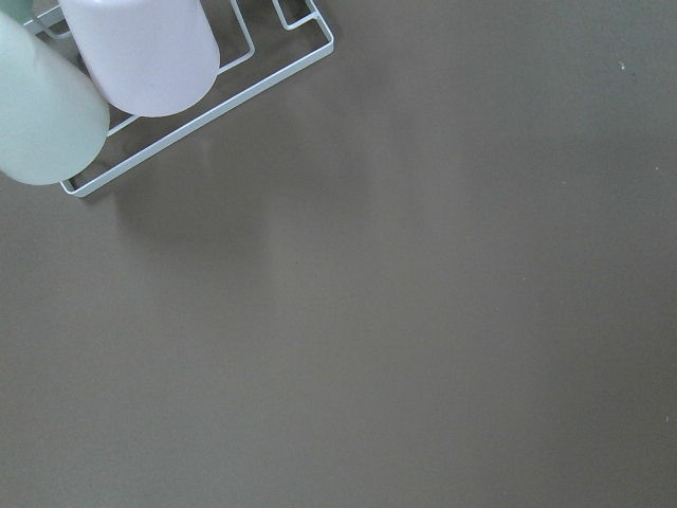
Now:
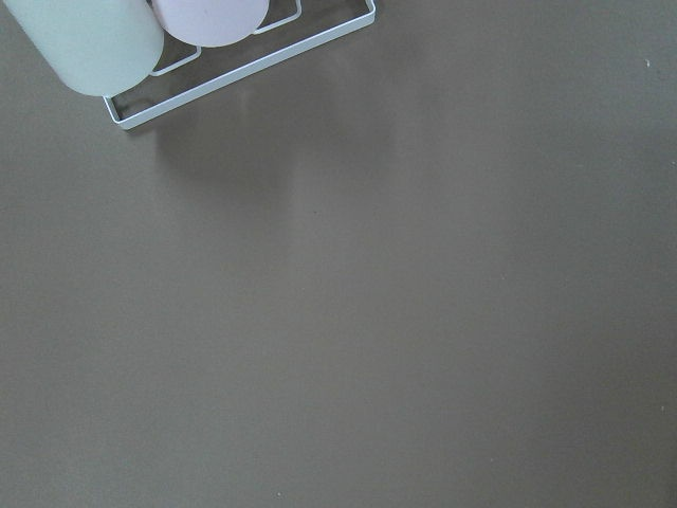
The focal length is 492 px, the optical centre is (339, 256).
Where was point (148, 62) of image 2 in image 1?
[95, 140]
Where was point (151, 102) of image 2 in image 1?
[105, 164]
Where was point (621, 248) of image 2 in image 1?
[612, 263]
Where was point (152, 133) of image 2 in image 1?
[111, 197]
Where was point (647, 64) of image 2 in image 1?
[622, 67]
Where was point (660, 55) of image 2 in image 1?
[634, 56]
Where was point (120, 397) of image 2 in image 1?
[116, 481]
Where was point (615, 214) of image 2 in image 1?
[602, 229]
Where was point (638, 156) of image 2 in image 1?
[620, 165]
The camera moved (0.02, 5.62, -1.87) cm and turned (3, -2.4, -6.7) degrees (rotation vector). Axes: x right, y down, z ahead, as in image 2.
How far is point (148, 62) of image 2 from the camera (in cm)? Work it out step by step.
Same point in image 1: (95, 140)
Lens distortion: small
Corrected for the turn = (95, 140) rotated by (-3, 2.4, 6.7) degrees = (136, 143)
Parallax in y = 143 - 62 = 81 px
Pixels from centre = 143 - 256 = -113 px
Depth = (focal length * move down - pixels from centre * move ahead) / parallax = (492 * 5.62 - (-113) * (-1.87)) / 81 = (2765.04 - 211.31) / 81 = 2553.73 / 81 = 31.5 cm
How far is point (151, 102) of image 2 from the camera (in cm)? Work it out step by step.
Same point in image 1: (105, 164)
Lens distortion: small
Corrected for the turn = (105, 164) rotated by (-3, 2.4, 6.7) degrees = (142, 167)
Parallax in y = 167 - 102 = 65 px
Pixels from centre = 167 - 256 = -89 px
Depth = (focal length * move down - pixels from centre * move ahead) / parallax = (492 * 5.62 - (-89) * (-1.87)) / 65 = (2765.04 - 166.43) / 65 = 2598.61 / 65 = 40.0 cm
